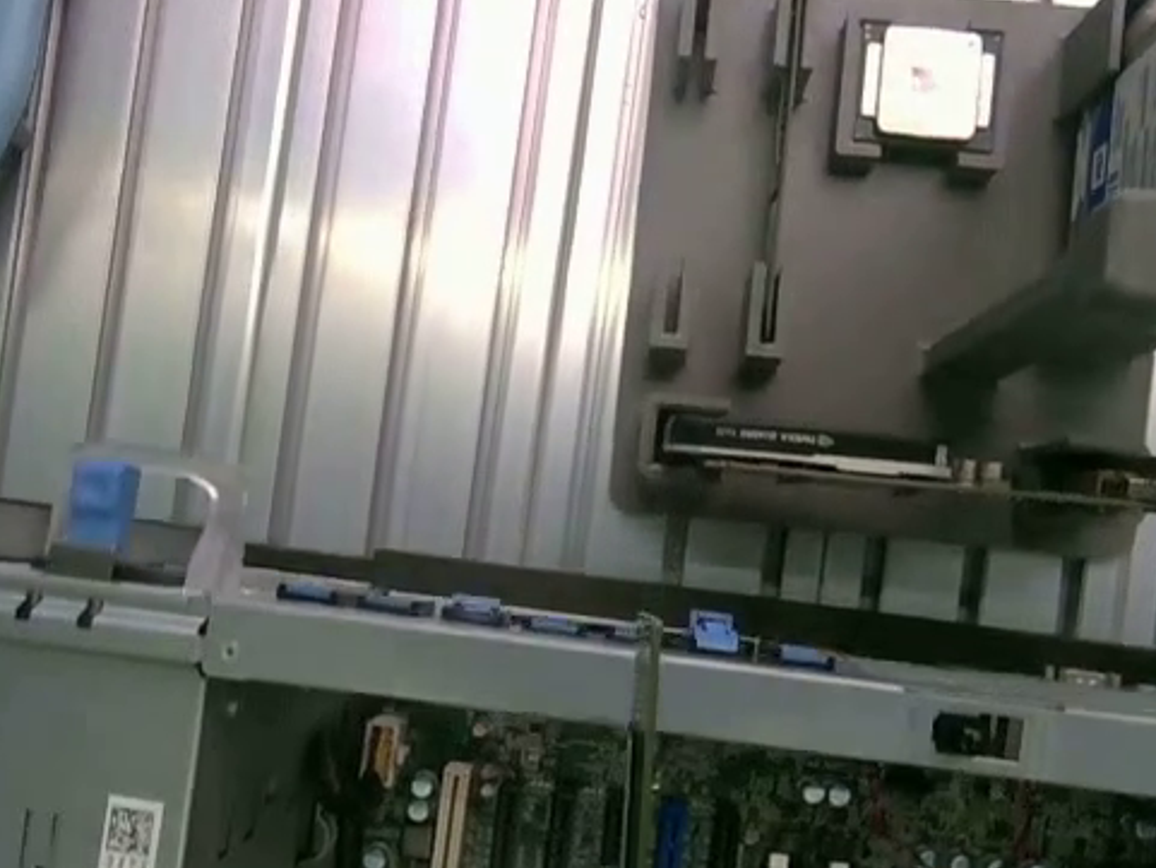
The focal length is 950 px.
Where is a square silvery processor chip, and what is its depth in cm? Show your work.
Position in the image: (931, 66)
Edges: (926, 137), (935, 29)
Size in pixels = sqrt((935 - 926)^2 + (137 - 29)^2) = 108 px
Physical size: about 4.2 cm
Distance from the camera = focal length * physical size / size in pixels = 950 * 4.2 / 108 = 36.9 cm
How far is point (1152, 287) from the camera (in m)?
0.233
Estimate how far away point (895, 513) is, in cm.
37.0
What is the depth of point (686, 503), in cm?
37.2
